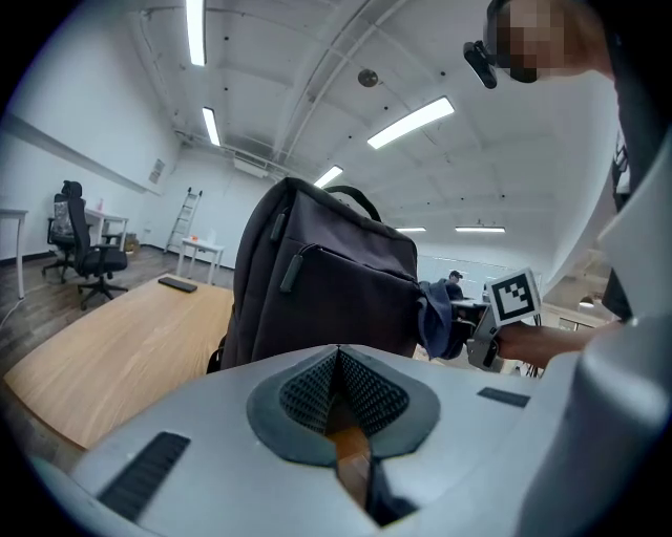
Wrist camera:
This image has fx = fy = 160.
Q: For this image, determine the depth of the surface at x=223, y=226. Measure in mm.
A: Depth: 3793 millimetres.
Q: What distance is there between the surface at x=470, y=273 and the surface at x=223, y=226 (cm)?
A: Estimated: 724.1 centimetres.
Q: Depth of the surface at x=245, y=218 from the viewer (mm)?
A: I'd estimate 4060 millimetres.
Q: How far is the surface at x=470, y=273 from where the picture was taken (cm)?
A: Close to 390.2 centimetres.
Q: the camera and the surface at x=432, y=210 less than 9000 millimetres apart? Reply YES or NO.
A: YES
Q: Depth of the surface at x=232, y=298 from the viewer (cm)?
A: Its depth is about 67.1 centimetres.
